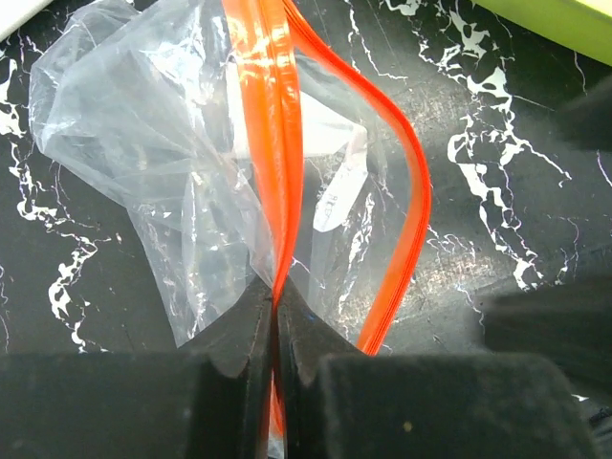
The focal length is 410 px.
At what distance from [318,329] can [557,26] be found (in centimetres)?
28.4

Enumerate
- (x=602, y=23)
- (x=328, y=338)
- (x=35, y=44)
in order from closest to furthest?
(x=328, y=338)
(x=602, y=23)
(x=35, y=44)

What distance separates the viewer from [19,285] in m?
0.303

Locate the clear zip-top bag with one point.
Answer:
[150,163]

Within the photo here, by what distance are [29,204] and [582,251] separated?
41.3cm

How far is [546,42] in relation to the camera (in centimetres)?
30.5

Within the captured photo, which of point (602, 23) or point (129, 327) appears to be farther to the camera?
point (129, 327)

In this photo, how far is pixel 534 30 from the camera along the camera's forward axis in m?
0.294

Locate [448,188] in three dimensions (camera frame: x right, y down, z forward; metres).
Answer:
(0.103, -0.029, 0.306)

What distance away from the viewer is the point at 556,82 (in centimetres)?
30.6

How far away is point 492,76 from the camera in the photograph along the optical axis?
1.000 feet

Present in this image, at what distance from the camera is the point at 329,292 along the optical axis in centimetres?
30.7

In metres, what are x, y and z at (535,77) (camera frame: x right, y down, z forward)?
(0.164, -0.109, 0.305)

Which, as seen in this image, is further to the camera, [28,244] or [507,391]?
[28,244]

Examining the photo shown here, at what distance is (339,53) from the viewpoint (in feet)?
0.992

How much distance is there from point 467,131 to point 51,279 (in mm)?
330

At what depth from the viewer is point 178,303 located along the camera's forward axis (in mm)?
303

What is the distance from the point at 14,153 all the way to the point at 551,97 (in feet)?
1.310

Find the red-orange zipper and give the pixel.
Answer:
(270, 115)
